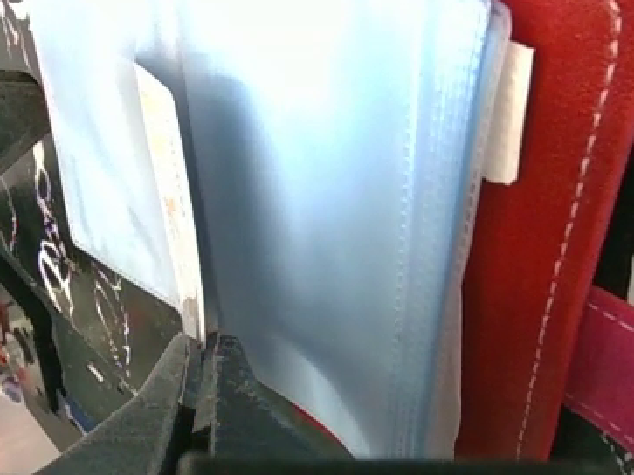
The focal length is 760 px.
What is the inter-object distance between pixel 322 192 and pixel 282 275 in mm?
21

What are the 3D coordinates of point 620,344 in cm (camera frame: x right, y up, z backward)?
(4.1, -1.5, -10.6)

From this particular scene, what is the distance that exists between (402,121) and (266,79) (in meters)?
0.029

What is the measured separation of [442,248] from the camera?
109mm

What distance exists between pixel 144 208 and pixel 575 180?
0.103 m

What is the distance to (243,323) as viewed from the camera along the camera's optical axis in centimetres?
15.2

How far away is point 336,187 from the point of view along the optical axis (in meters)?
0.120

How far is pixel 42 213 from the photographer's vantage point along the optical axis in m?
0.270

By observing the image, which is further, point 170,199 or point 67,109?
point 67,109

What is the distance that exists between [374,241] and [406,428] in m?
0.033

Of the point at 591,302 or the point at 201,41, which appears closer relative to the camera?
the point at 591,302

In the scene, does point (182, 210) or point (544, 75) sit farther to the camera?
point (182, 210)

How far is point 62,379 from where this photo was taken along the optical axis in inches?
13.83

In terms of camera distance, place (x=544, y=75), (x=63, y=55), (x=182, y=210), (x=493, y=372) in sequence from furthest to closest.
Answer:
(x=63, y=55), (x=182, y=210), (x=493, y=372), (x=544, y=75)

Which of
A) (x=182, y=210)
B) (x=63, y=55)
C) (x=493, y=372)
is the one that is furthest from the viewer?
(x=63, y=55)

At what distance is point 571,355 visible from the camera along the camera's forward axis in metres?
0.114

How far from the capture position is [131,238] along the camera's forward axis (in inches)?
7.17

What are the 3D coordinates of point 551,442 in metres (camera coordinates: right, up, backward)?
(0.035, -0.031, -0.118)

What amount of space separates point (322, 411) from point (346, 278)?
3.2 cm

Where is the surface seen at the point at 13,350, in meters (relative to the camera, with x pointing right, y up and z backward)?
(-0.147, -0.055, -0.352)

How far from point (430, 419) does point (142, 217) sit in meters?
0.085

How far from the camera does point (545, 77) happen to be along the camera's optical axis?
98 mm

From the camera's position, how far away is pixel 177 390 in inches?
4.27
